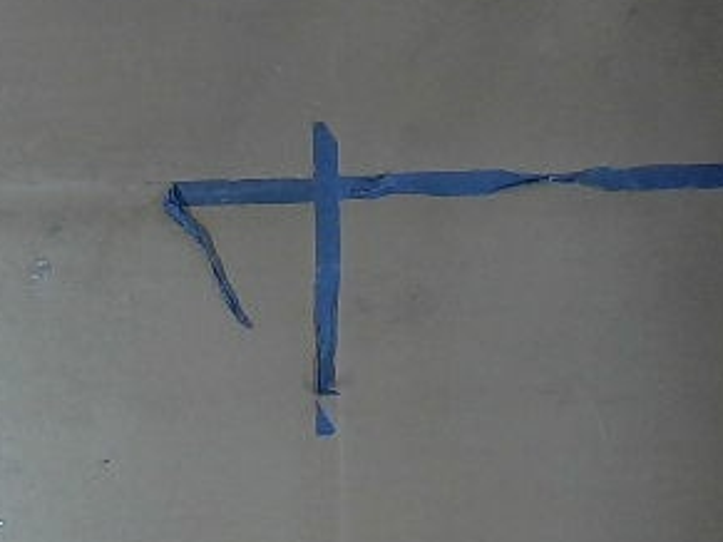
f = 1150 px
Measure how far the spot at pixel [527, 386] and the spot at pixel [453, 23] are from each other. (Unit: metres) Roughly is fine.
0.15 m
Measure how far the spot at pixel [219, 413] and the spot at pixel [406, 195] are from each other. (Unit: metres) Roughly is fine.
0.12 m
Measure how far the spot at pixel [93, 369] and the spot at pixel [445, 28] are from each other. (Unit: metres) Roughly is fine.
0.20 m
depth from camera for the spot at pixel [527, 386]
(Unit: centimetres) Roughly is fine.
49 cm
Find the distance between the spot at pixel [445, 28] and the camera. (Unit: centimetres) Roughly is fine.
48 cm
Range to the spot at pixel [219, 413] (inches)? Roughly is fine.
19 in
